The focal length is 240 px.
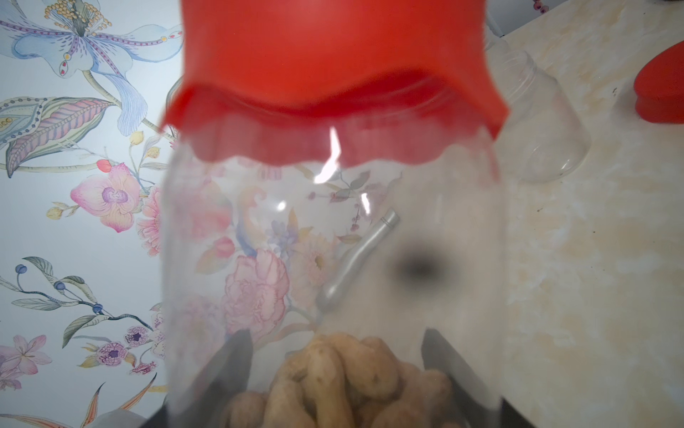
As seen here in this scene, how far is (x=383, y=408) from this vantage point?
64 mm

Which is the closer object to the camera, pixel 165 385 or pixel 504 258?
pixel 504 258

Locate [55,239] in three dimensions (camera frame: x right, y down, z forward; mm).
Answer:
(-420, 44, 354)

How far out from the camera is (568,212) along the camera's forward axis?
0.804 feet

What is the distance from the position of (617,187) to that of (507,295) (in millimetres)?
136

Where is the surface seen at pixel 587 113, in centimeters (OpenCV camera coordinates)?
(29.2, -10.4, 28.0)

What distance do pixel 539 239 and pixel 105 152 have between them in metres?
0.593

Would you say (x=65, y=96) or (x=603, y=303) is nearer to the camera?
(x=603, y=303)

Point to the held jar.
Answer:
(333, 240)

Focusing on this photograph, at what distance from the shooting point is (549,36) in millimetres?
390

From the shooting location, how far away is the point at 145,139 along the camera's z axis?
38.4cm

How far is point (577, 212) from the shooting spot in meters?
0.238

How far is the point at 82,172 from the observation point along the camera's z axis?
1.180 ft

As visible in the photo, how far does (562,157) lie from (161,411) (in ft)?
1.272

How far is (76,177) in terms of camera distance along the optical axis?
358 millimetres

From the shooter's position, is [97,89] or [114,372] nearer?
[97,89]

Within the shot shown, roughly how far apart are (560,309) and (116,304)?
1.923ft

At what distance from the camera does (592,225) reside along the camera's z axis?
8.83 inches
